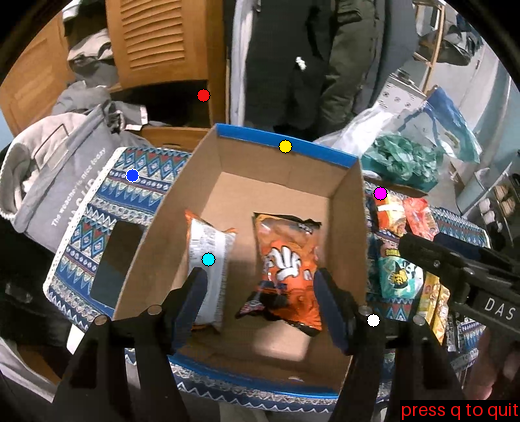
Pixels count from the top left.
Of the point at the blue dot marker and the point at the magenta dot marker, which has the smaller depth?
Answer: The point at the magenta dot marker
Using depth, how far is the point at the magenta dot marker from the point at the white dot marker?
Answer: About 308 mm
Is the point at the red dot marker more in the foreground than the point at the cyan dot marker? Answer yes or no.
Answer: No
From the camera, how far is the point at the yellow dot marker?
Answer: About 279 mm
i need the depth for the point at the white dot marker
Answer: About 64 mm
